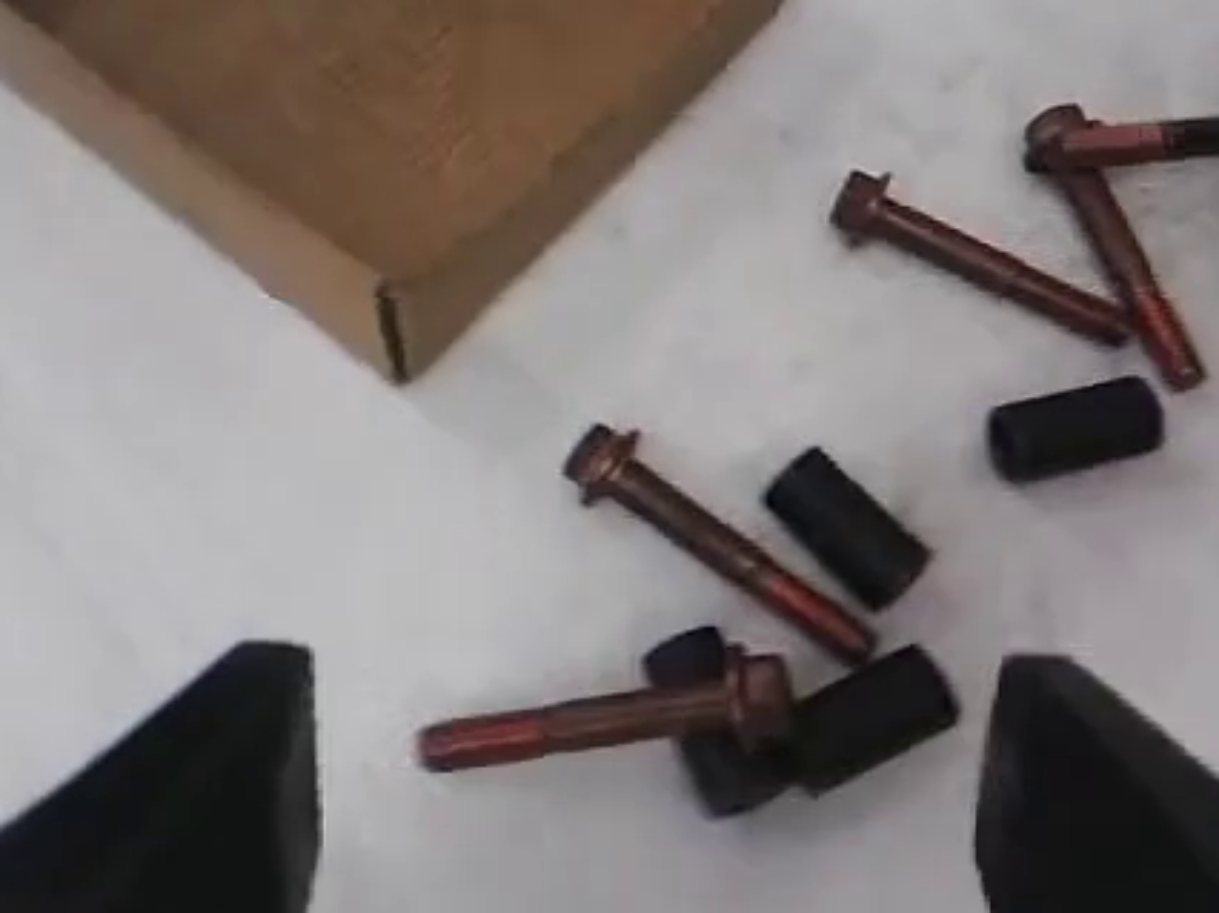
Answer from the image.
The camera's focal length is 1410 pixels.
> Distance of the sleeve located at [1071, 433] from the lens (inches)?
11.7 in
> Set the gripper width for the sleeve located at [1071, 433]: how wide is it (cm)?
1.7 cm
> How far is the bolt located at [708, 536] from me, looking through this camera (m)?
0.289 m
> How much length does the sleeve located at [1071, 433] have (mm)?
38 mm
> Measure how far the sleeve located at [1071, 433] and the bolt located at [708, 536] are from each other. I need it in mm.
80 mm
